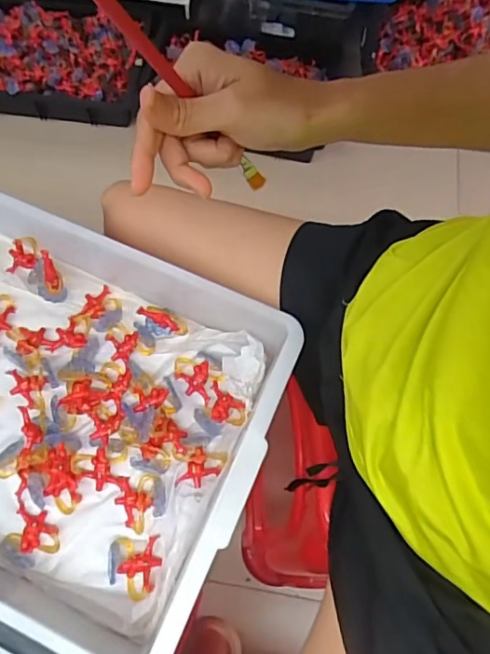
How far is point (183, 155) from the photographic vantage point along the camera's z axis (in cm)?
31.3

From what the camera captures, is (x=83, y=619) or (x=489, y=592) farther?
(x=83, y=619)

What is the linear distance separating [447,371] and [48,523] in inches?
16.85

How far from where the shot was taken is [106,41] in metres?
1.31

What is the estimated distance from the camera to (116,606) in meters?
0.53

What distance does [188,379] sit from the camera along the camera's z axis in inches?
24.01

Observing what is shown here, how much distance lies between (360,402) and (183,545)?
24.4 centimetres

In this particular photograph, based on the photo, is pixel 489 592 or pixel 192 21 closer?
pixel 489 592

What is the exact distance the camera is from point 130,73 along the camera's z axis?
1308 millimetres

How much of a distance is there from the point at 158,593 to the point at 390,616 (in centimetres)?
21.8

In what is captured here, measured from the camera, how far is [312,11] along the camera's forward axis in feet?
4.23

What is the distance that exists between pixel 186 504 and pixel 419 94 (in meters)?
0.44

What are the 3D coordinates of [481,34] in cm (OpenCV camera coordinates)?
(52.7, -65.7, 120.0)

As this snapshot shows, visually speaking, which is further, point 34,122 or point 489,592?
point 34,122

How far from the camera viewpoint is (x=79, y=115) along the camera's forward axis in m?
1.33

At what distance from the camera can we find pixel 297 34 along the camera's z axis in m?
1.34

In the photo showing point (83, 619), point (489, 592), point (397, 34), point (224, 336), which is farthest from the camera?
point (397, 34)

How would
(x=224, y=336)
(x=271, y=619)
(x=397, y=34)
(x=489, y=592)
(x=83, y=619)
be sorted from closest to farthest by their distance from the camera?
(x=489, y=592) < (x=83, y=619) < (x=224, y=336) < (x=271, y=619) < (x=397, y=34)

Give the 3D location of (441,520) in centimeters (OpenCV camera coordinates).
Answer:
(13.5, 13.3, 39.1)

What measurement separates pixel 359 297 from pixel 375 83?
0.635 feet

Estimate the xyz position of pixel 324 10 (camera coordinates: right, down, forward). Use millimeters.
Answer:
(192, -768, 1277)

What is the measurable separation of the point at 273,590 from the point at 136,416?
0.59m

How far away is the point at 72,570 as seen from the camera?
0.55 metres
